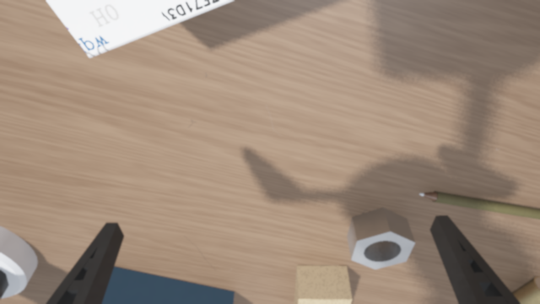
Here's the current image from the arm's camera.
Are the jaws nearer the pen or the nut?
That's the nut.
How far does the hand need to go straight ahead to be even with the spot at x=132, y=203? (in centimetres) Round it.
About 9 cm along the axis.
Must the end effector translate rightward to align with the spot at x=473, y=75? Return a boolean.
true
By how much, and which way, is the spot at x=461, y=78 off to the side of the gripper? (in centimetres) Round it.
Looks like 9 cm right.
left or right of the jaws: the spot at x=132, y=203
It's left for the spot at x=132, y=203.
